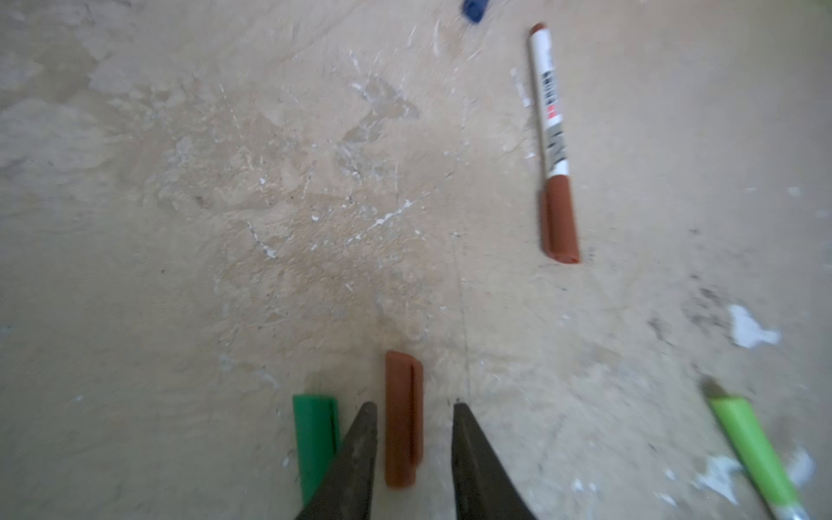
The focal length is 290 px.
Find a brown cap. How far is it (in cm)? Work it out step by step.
Position in the image: (403, 369)
Endpoints: (386, 419), (423, 420)
Size in the image = √((423 − 386)² + (420 − 419)²) = 37 px
Actual size ≈ 1.4 cm
Depth = focal length × actual size / size in the image = 290 × 1.4 / 37 = 11.0 cm
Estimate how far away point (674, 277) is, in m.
0.155
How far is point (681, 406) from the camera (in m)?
0.136
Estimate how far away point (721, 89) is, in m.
0.208
